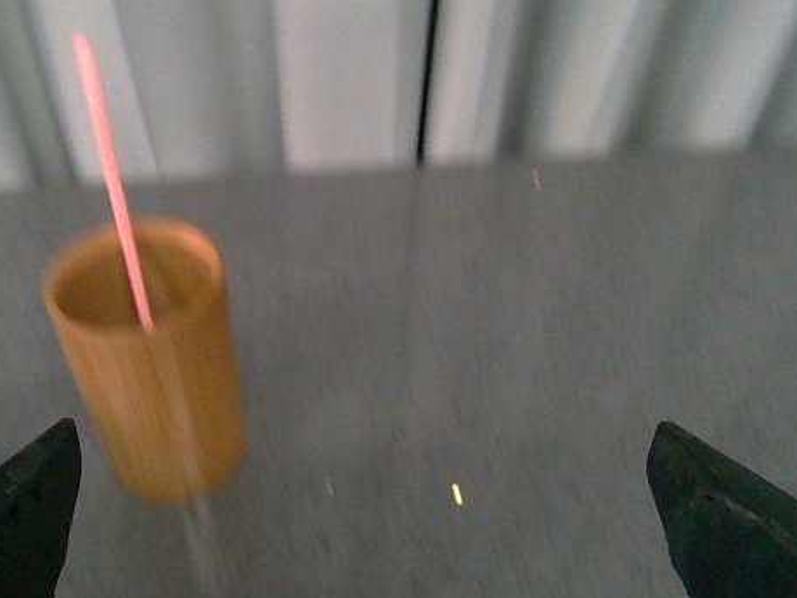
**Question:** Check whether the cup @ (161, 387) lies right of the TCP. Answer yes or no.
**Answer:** No

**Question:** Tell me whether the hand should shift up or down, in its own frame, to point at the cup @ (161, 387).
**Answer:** Down

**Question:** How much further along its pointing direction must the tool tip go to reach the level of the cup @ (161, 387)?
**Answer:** 16 centimeters

